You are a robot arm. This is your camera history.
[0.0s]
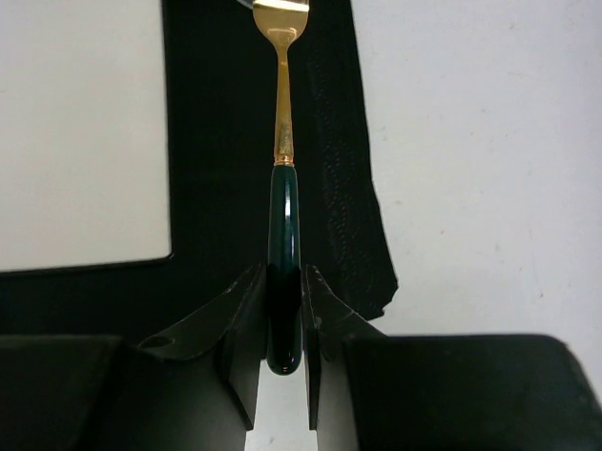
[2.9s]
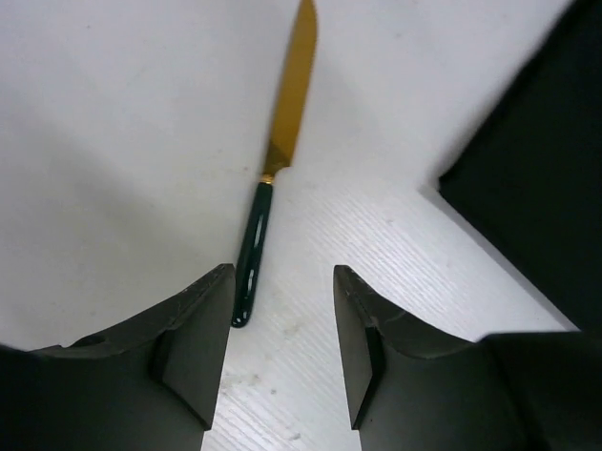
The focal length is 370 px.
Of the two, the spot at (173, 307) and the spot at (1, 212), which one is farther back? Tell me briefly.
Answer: The spot at (1, 212).
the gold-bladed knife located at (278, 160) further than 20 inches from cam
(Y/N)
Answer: N
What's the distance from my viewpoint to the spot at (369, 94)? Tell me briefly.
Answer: Around 8.8 inches.
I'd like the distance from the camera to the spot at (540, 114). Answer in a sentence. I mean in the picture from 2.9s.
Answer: It's roughly 8.9 inches from the lens.
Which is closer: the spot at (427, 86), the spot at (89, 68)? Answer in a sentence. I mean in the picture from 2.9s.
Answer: The spot at (89, 68) is nearer.
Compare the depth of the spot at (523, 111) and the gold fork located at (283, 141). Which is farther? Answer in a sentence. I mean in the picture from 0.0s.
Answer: I think the spot at (523, 111).
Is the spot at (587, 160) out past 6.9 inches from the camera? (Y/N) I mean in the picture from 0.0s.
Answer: Y
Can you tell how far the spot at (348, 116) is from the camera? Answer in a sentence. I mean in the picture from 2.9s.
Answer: It's roughly 8.7 inches from the lens.
